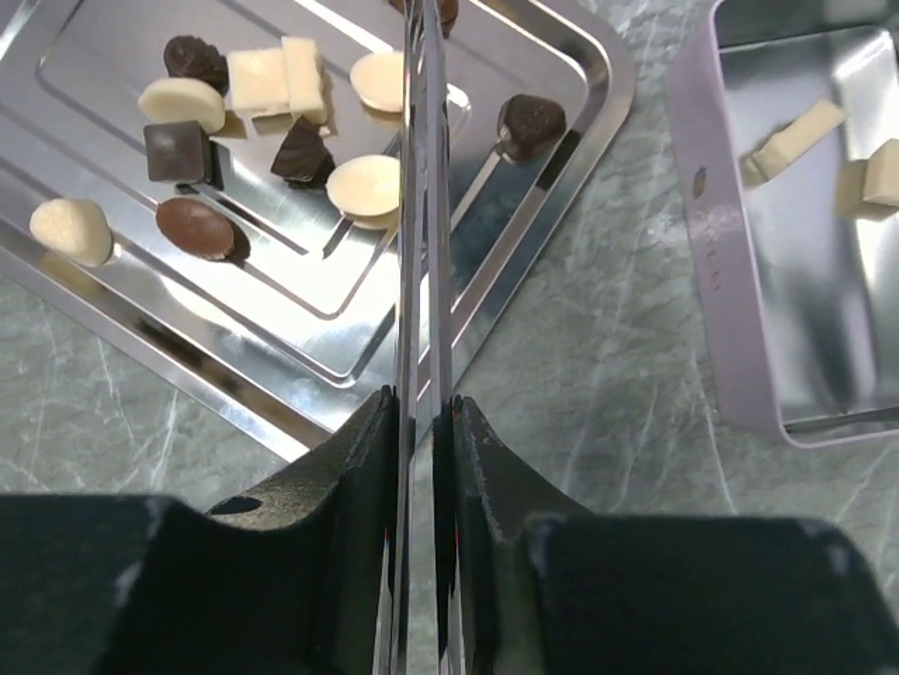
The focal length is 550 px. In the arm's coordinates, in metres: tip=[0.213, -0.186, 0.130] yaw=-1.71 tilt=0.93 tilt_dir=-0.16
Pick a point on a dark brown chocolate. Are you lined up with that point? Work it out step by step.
Dark brown chocolate: pixel (188, 224)
Where the gripper would land if it went straight down: (430, 389)
Gap right in the picture ≈ -0.114 m
Gap up in the picture ≈ 0.076 m
Picture right, in the arm's axes = (cos(yaw), sin(yaw)) = (cos(-1.71), sin(-1.71)) = (-0.139, -0.990)
Picture up, in the arm's axes = (-sin(yaw), cos(yaw)) = (0.990, -0.139)
Move = gap right · picture right + gap up · picture up = -0.114 · (-0.139, -0.990) + 0.076 · (0.990, -0.139) = (0.091, 0.102) m
Target = tip + move = (0.213, -0.186) + (0.091, 0.102) = (0.304, -0.084) m
Length of the move = √(0.091² + 0.102²) = 0.137 m
Lined up (within 0.02 m)? 0.137 ≥ 0.02, so no
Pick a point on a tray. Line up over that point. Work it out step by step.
Tray: pixel (276, 336)
Where the gripper would land if it went straight down: (430, 389)
Gap right in the picture ≈ -0.076 m
Gap up in the picture ≈ 0.025 m
Picture right, in the arm's axes = (cos(yaw), sin(yaw)) = (cos(-1.71), sin(-1.71)) = (-0.139, -0.990)
Picture up, in the arm's axes = (-sin(yaw), cos(yaw)) = (0.990, -0.139)
Move = gap right · picture right + gap up · picture up = -0.076 · (-0.139, -0.990) + 0.025 · (0.990, -0.139) = (0.035, 0.072) m
Target = tip + move = (0.213, -0.186) + (0.035, 0.072) = (0.248, -0.114) m
Length of the move = √(0.035² + 0.072²) = 0.080 m
Lined up before moving (within 0.02 m)? 0.080 ≥ 0.02, so no
